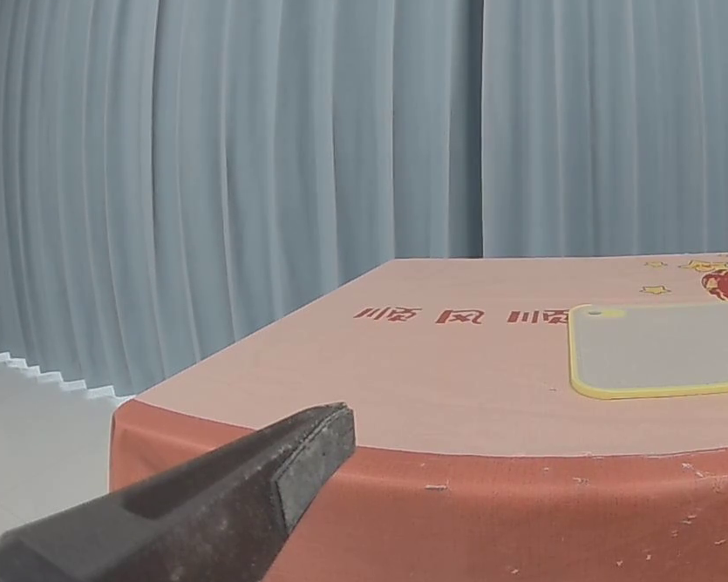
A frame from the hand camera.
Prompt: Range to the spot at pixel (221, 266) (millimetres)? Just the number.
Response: 1583

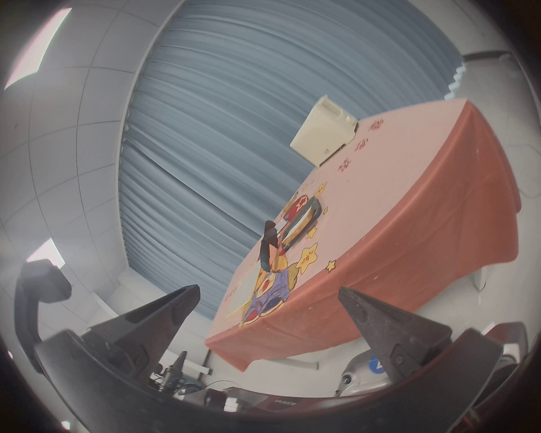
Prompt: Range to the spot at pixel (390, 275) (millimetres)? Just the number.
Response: 168

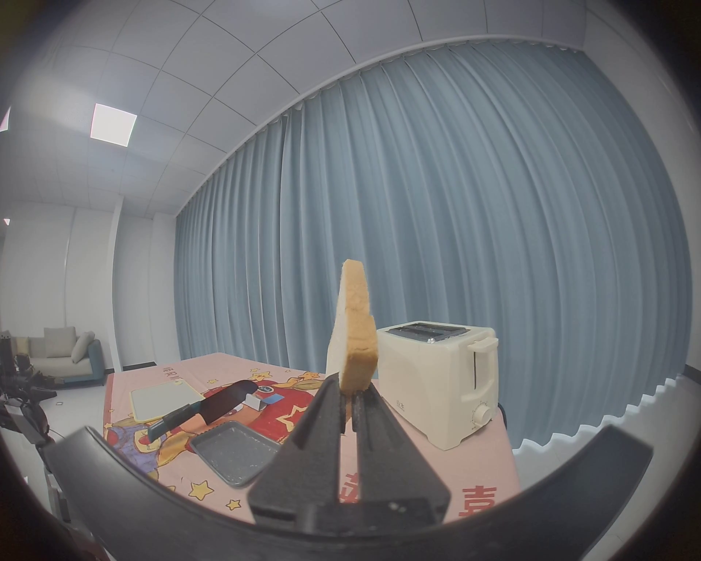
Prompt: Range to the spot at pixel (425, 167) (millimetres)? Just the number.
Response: 845

